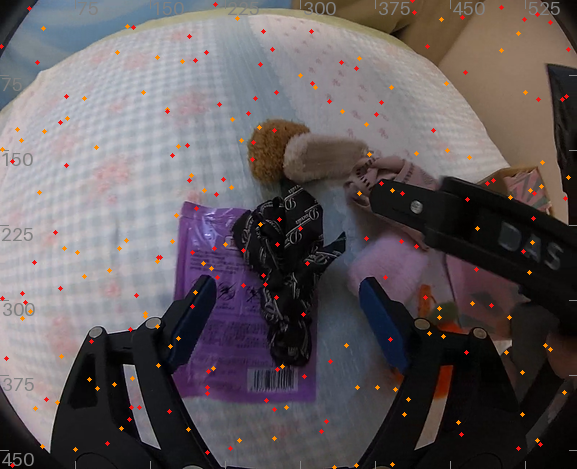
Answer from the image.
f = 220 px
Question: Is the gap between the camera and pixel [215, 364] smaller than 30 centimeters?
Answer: Yes.

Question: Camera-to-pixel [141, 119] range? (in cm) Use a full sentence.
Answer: From the lens, pixel [141, 119] is about 18.5 centimeters away.

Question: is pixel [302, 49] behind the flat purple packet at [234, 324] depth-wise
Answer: Yes.

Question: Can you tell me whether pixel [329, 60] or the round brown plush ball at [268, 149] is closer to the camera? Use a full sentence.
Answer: Out of pixel [329, 60] and the round brown plush ball at [268, 149], closest to the camera is the round brown plush ball at [268, 149].

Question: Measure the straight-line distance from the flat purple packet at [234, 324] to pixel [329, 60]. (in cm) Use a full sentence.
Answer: The distance from the flat purple packet at [234, 324] to pixel [329, 60] is 42.5 centimeters.

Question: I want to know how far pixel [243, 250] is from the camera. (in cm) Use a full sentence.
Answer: The range from the camera to pixel [243, 250] is 14.9 centimeters.

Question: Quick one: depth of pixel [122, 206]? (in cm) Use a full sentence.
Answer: The camera is separated from pixel [122, 206] by 15.2 centimeters.

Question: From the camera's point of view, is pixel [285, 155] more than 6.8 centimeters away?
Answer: Yes.

